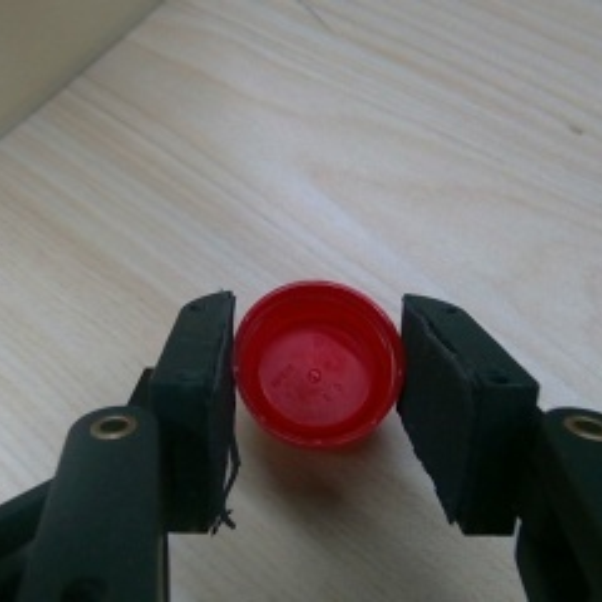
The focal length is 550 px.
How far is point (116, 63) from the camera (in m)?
0.171
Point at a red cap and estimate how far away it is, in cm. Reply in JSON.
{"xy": [317, 347], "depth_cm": 9.5}
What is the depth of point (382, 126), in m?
0.156
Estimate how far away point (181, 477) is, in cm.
7.4
